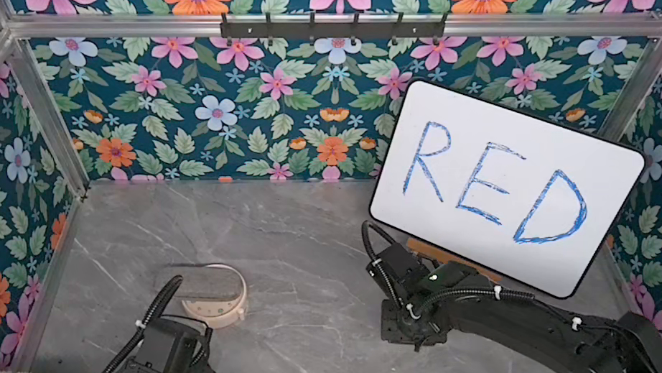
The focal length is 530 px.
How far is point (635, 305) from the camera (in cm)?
108.1
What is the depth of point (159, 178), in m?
1.263
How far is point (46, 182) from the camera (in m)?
1.140
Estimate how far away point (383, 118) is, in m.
1.133
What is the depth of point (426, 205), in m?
1.021
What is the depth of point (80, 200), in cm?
125.6
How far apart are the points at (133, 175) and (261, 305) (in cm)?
48.0
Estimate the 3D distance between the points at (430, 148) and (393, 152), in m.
0.075
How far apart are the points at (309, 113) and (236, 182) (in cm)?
25.3
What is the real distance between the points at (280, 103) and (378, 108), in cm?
20.6
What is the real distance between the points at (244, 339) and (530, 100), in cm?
76.3
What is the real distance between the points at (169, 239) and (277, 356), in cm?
36.1
